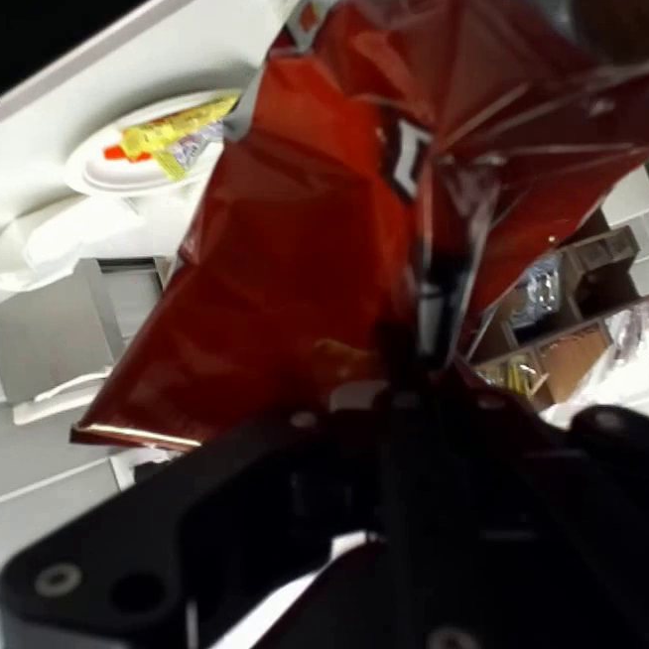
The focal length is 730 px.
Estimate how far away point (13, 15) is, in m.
0.322
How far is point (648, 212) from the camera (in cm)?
137.4
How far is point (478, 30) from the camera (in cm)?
11.9
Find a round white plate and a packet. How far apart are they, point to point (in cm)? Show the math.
Round white plate: at (98, 176), depth ≈ 50.5 cm
Packet: at (490, 64), depth ≈ 11.8 cm
Offset across the image ≈ 16.1 cm
Depth offset = 50.5 - 11.8 = 38.7 cm
Distance = √(offset across the image² + depth offset²) = √(16.1² + 38.7²) = 41.9 cm
